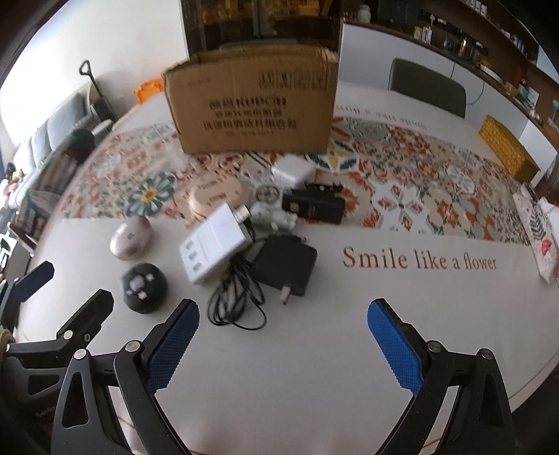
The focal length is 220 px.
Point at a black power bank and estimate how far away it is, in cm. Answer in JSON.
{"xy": [314, 205], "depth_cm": 23.1}
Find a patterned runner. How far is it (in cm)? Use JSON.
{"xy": [419, 175], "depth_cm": 29.8}
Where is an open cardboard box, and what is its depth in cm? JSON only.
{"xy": [255, 102], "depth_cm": 24.1}
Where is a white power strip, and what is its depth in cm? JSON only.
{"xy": [213, 242], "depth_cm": 19.5}
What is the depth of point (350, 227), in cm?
24.3
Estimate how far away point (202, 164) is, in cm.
30.5
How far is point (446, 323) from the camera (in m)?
0.178
